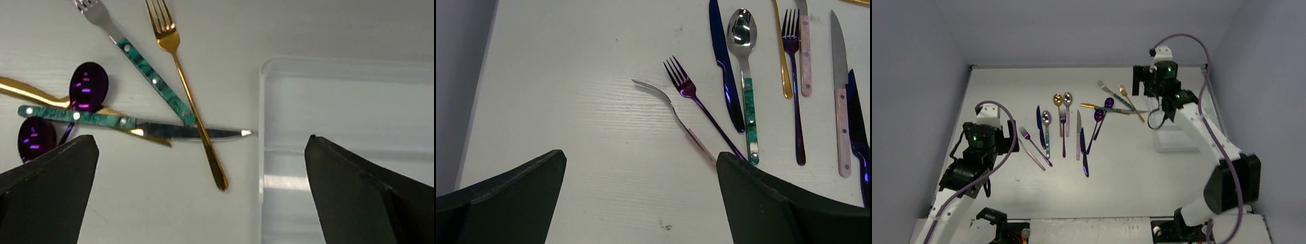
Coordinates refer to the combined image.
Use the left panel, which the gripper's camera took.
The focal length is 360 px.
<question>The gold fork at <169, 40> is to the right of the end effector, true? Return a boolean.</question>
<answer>False</answer>
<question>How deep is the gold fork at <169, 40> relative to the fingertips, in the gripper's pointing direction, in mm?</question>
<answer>Approximately 211 mm.</answer>
